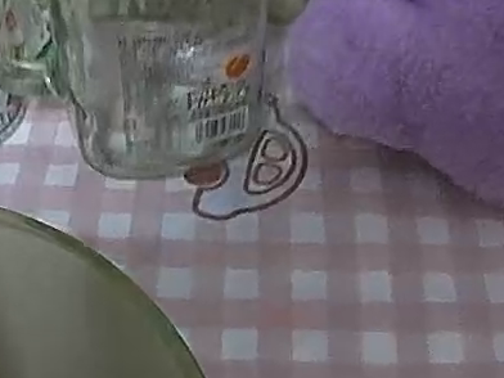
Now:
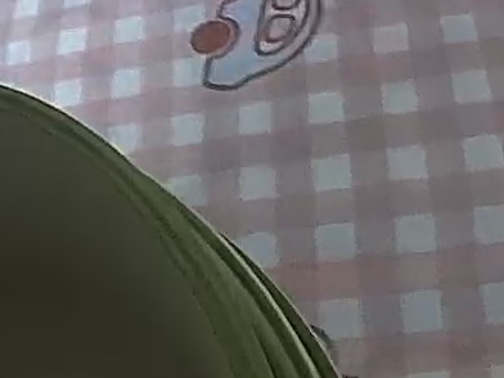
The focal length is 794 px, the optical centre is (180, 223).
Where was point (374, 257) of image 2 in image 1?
out of view
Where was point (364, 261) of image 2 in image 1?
out of view
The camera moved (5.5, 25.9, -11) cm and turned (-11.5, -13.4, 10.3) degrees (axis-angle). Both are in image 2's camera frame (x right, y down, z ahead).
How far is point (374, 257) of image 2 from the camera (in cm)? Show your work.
Same point in image 1: out of view, so can't triangulate
Depth by eye ≈ 23.4 cm
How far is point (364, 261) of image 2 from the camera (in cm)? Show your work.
Same point in image 1: out of view, so can't triangulate
Depth by eye ≈ 23.5 cm
